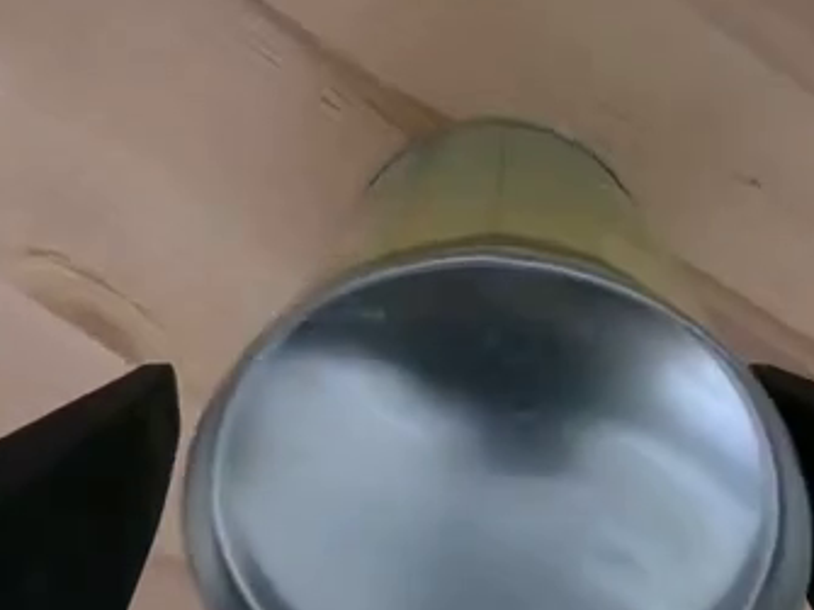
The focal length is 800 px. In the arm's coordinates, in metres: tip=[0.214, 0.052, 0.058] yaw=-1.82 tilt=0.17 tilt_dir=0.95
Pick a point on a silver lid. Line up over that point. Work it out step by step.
Silver lid: pixel (487, 492)
Where the gripper would land: (470, 391)
Error right in the picture ≈ 0.004 m
Error up in the picture ≈ 0.001 m
Picture right, in the arm's axes = (cos(yaw), sin(yaw)) = (cos(-1.82), sin(-1.82)) = (-0.247, -0.969)
Picture up, in the arm's axes = (-sin(yaw), cos(yaw)) = (0.969, -0.247)
Move = error right · picture right + error up · picture up = 0.004 · (-0.247, -0.969) + 0.001 · (0.969, -0.247) = (0.000, -0.004) m
New position = tip + move = (0.214, 0.052) + (0.000, -0.004) = (0.214, 0.048) m
Length of the move = √(0.000² + (-0.004)²) = 0.004 m
Lined up before the move (within 0.02 m)? 0.004 < 0.02, so yes
